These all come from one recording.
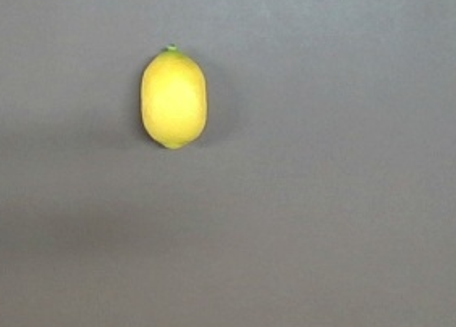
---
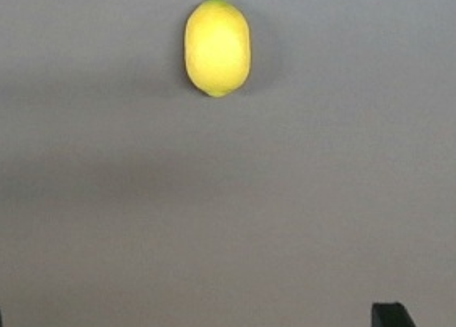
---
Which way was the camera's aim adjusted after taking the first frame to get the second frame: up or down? down
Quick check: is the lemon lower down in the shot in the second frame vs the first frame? no
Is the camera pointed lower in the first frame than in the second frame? no
